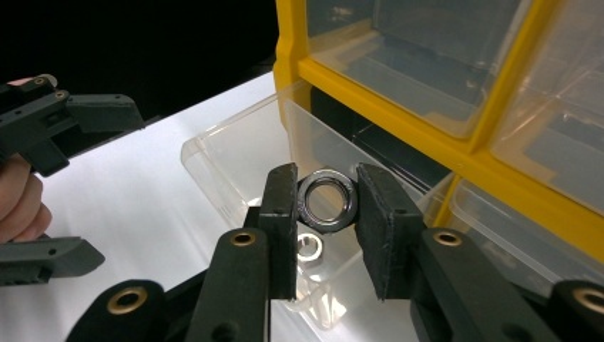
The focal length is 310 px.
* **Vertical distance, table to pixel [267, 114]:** 95mm
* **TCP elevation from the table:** 133mm
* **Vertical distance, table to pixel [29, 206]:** 75mm
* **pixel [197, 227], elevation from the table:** 0mm
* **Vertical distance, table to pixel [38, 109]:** 123mm
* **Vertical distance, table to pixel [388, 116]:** 117mm
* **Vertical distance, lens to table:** 220mm
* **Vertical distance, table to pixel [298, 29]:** 140mm
